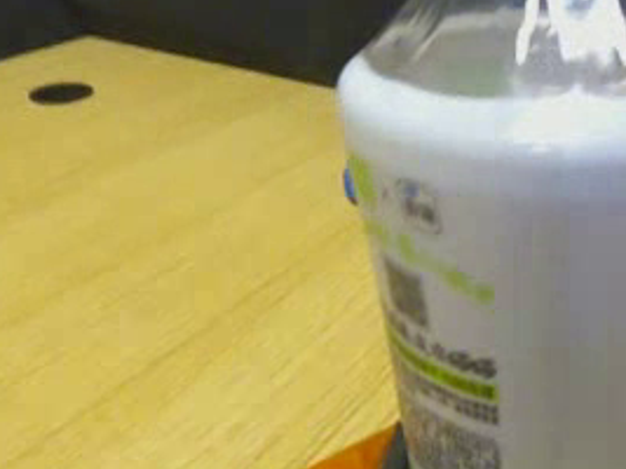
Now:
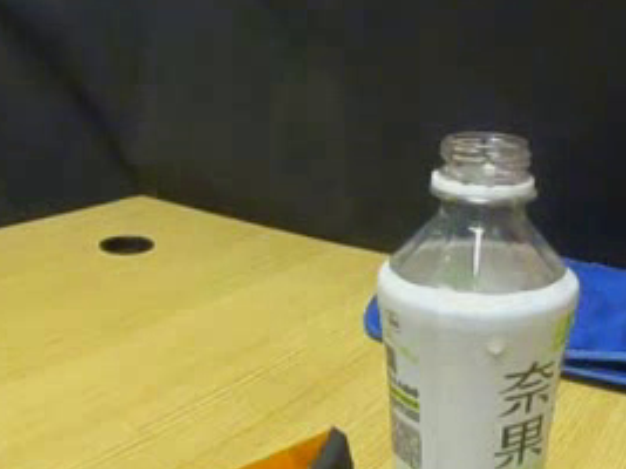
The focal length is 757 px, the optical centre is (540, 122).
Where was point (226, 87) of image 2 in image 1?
out of view
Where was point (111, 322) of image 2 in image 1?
[25, 194]
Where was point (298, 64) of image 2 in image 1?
out of view
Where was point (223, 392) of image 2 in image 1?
[156, 286]
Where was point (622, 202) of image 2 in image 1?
out of view
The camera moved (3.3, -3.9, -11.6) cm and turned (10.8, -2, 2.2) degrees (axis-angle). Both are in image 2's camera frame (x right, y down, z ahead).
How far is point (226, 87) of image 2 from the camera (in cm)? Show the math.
In image 1: out of view, so can't triangulate
Depth ≈ 64.8 cm
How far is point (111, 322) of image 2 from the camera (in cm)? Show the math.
In image 1: (25, 194)
Lens distortion: too large to triangulate
Depth ≈ 47.1 cm
